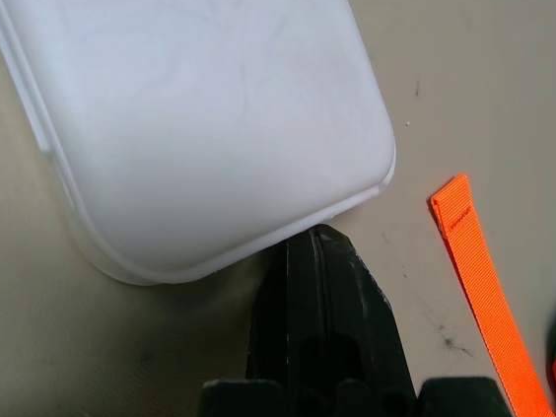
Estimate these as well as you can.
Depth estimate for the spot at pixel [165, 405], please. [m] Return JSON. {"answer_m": 0.095}
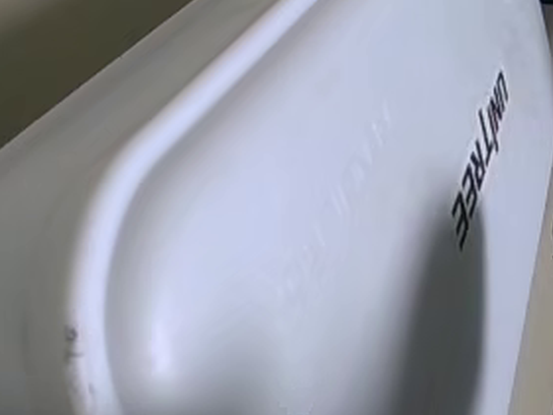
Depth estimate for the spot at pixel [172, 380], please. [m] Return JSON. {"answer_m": 0.068}
